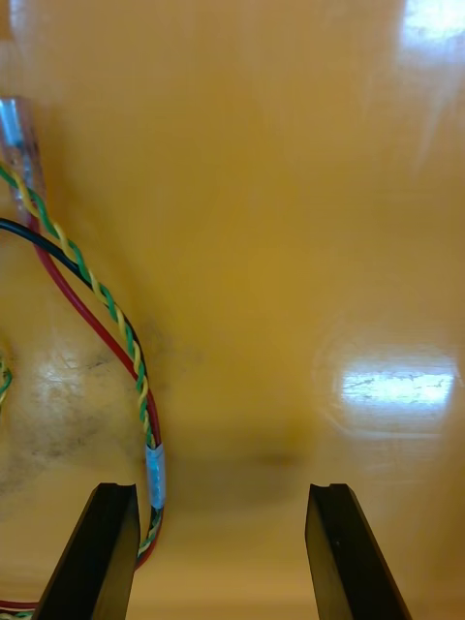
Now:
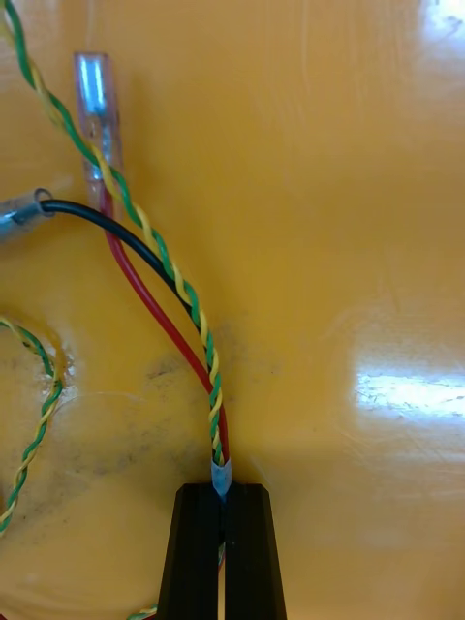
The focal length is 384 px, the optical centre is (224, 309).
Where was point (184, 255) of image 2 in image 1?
[107, 261]
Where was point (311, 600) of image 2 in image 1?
[260, 570]
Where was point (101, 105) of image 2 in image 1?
[19, 137]
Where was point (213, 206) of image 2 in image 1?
[127, 219]
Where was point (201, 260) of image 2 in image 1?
[121, 264]
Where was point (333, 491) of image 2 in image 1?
[266, 469]
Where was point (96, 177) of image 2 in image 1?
[20, 198]
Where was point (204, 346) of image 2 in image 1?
[126, 340]
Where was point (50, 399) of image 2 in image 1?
[2, 388]
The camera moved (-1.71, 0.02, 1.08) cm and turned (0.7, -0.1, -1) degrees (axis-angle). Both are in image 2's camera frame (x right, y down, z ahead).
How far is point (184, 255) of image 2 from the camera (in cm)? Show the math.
Match in image 1: (107, 261)
Lens distortion: small
With the camera's turn undone = (107, 261) rotated by (-0.7, 0.1, 1) degrees = (109, 264)
Parallax in x = 109 − 184 = -75 px
Pixels from centre = 109 − 224 = -115 px
Depth = (focal length × move right − pixels from centre × move ahead) / parallax = (384 × (-1.71) − (-115) × 1.08) / (-75) = (-656.64 − (-124.2)) / (-75) = -532.44 / (-75) = 7.1 cm
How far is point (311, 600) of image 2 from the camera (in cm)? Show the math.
Match in image 1: (260, 570)
Lens distortion: small
With the camera's turn undone = (260, 570) rotated by (-0.7, 0.1, 1) degrees = (256, 578)
Parallax in x = 256 − 311 = -55 px
Pixels from centre = 256 − 224 = 32 px
Depth = (focal length × move right − pixels from centre × move ahead) / parallax = (384 × (-1.71) − 32 × 1.08) / (-55) = (-656.64 − 34.56) / (-55) = -691.2 / (-55) = 12.6 cm
